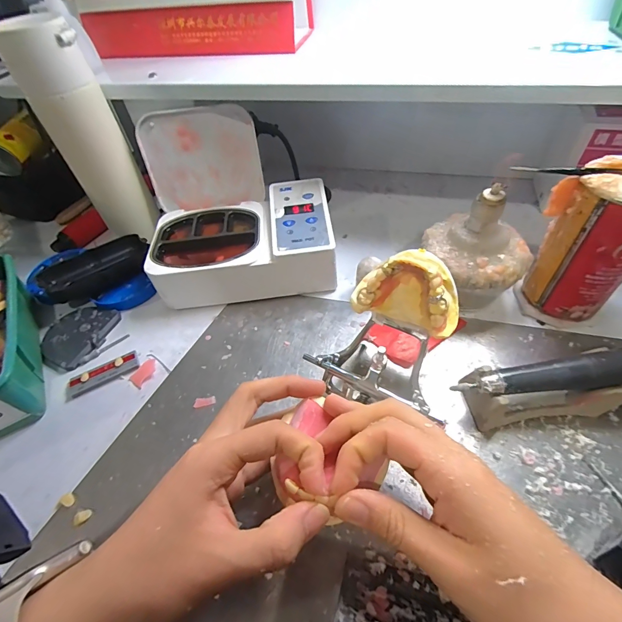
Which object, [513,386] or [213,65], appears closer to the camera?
[513,386]

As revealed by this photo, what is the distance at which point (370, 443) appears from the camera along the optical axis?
0.18 m

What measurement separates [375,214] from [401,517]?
1.209ft

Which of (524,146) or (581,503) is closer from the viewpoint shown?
(581,503)

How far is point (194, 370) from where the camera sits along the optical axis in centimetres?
32.6

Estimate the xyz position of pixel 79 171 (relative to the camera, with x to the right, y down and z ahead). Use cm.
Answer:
(-25.5, -15.4, 39.0)

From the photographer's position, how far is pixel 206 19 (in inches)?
15.07

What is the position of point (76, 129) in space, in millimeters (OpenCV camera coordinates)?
(-239, -184, 360)

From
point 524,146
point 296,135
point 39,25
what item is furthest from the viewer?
point 296,135

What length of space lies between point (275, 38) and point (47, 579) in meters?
0.48

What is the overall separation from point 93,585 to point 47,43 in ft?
1.31

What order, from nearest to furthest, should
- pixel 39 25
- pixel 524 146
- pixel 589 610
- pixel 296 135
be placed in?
pixel 589 610 < pixel 39 25 < pixel 524 146 < pixel 296 135

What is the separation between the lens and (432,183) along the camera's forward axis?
0.49m

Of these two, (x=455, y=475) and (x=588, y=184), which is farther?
(x=588, y=184)

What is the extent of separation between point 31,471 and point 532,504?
14.38 inches

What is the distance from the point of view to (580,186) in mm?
254

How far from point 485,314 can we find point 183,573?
312 millimetres

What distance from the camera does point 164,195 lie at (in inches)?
16.60

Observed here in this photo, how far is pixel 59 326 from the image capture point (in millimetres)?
364

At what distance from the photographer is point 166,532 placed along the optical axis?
0.17 meters

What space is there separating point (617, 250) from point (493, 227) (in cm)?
8.4

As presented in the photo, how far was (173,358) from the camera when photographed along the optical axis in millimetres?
339

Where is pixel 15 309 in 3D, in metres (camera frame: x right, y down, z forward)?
(-0.258, -0.001, 0.309)
